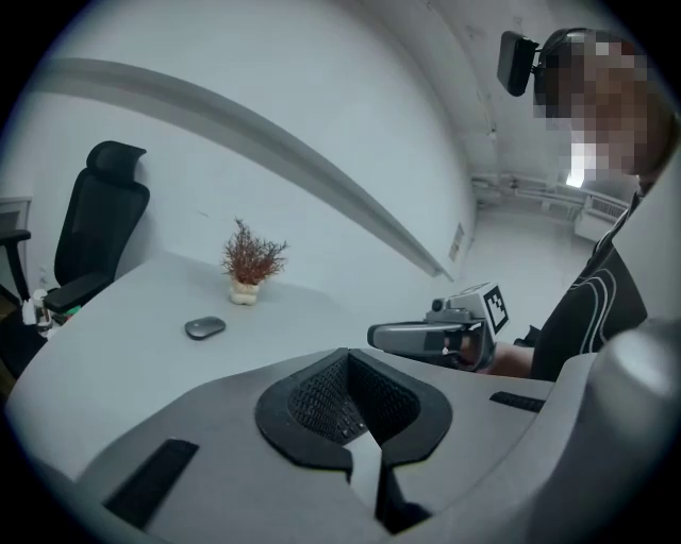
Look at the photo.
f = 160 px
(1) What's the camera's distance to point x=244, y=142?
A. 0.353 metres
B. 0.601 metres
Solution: B
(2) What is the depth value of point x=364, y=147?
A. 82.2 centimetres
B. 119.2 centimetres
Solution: A
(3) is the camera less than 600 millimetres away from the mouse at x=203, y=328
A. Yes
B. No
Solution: A
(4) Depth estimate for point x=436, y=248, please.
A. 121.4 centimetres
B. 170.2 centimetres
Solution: B
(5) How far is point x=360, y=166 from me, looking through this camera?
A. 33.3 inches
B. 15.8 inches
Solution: A
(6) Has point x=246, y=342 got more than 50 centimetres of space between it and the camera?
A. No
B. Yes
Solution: A
